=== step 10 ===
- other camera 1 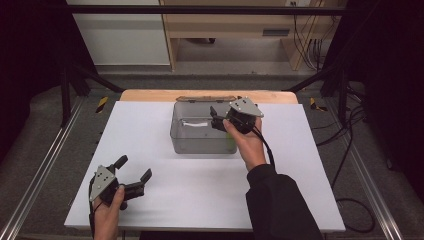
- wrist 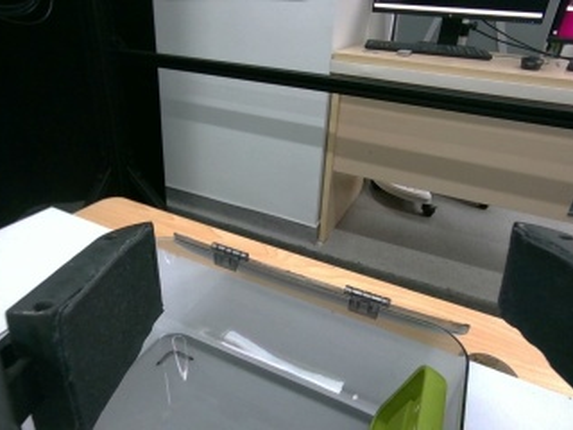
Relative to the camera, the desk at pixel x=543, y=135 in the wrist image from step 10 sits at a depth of 3.6 ft.
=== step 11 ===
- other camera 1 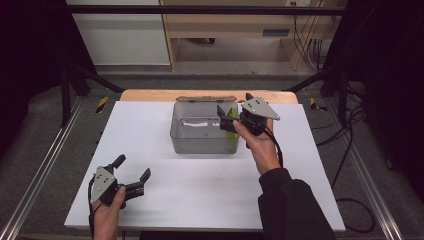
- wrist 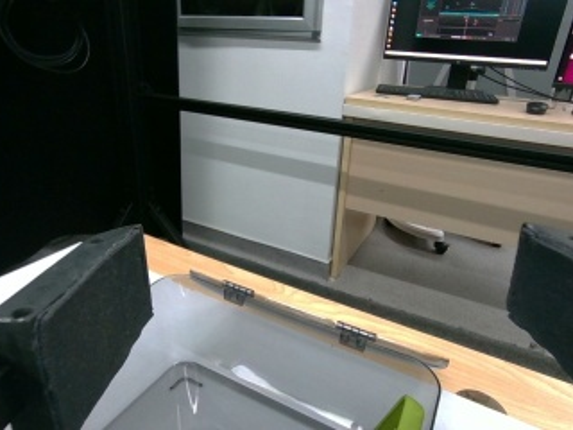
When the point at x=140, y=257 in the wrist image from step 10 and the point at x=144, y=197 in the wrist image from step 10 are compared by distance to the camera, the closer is the point at x=140, y=257 in the wrist image from step 10.
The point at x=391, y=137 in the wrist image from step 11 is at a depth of 3.3 ft.
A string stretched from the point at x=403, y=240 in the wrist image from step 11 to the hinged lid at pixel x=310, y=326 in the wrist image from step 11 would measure 5.8 ft.
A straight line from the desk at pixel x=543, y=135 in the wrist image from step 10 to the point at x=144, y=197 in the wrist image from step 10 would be 4.5 ft long.
